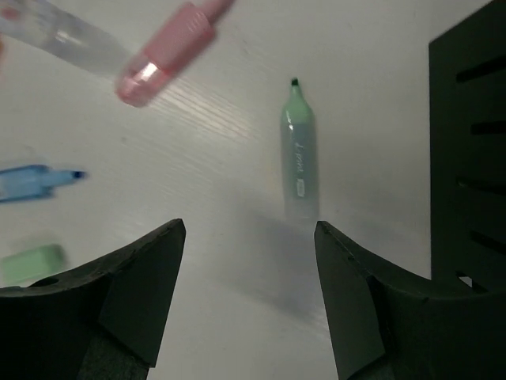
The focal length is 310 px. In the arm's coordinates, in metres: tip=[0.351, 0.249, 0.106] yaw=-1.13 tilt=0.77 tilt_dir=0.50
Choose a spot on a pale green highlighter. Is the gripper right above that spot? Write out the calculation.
Pale green highlighter: at (298, 158)
Going straight down, the gripper lands at: (260, 200)
Error right in the picture ≈ 0.028 m
Error up in the picture ≈ 0.032 m
Picture right, in the arm's axes = (cos(yaw), sin(yaw)) = (cos(-1.13), sin(-1.13)) = (0.427, -0.904)
Picture up, in the arm's axes = (-sin(yaw), cos(yaw)) = (0.904, 0.427)
Move = error right × picture right + error up × picture up = 0.028 × (0.427, -0.904) + 0.032 × (0.904, 0.427) = (0.041, -0.012) m
New position = tip + move = (0.351, 0.249) + (0.041, -0.012) = (0.392, 0.237) m
Distance to move = √(0.041² + (-0.012)²) = 0.043 m
Lined up (within 0.02 m)? 0.043 ≥ 0.02, so no
